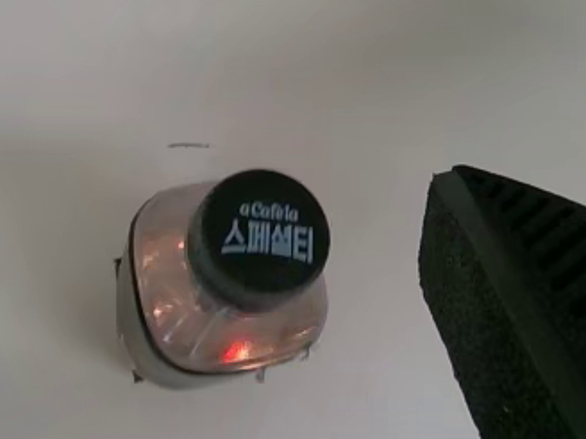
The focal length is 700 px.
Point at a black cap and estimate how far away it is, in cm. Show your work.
Position in the image: (258, 234)
Opposite edges: (198, 209), (321, 271)
Size in the image = √((321 - 198)² + (271 - 209)²) = 138 px
Real size ≈ 3.9 cm
Distance from the camera = focal length × real size / size in the image = 700 × 3.9 / 138 = 19.8 cm
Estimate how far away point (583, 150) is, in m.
0.44
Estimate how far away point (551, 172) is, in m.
0.43
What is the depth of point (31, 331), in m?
0.33
